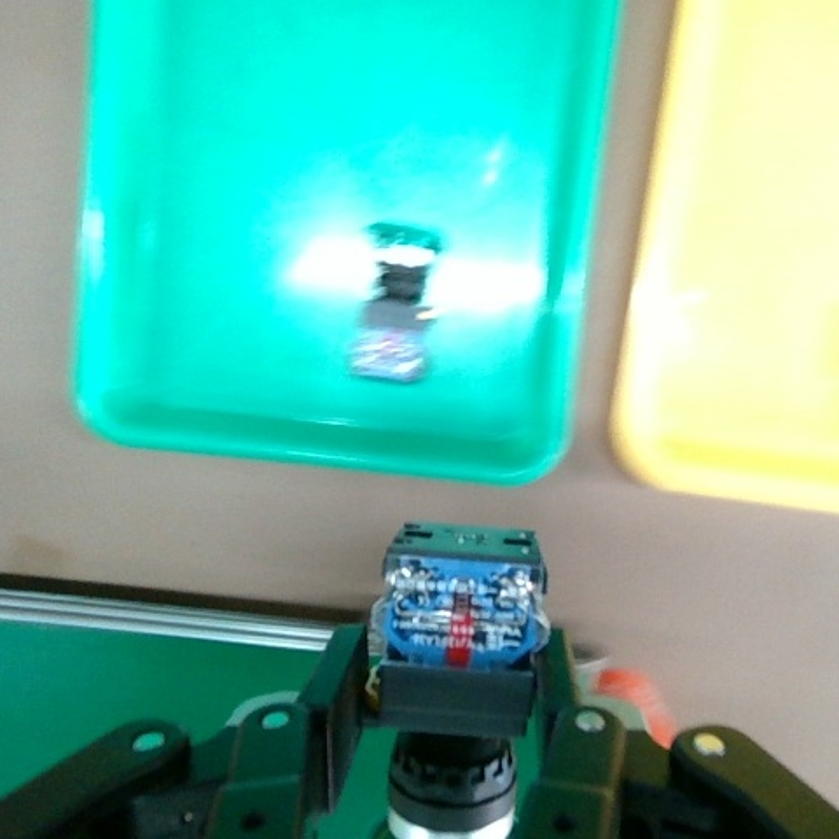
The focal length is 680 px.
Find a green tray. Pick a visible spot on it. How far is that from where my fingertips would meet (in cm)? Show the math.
Where the fingertips would meet: at (454, 668), depth ≈ 16.4 cm
Green tray: at (263, 130), depth ≈ 35.4 cm
Ahead = object depth - fingertip depth = 35.4 - 16.4 = 19.0 cm
Right of the fingertips ≈ -11.4 cm
Down from the fingertips ≈ -21.4 cm
Distance = sqrt(ahead^2 + right^2 + down^2) = sqrt(19.0^2 + (-11.4)^2 + (-21.4)^2) = 30.8 cm
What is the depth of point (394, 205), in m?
0.363
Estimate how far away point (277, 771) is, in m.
0.102
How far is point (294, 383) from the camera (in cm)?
37.0
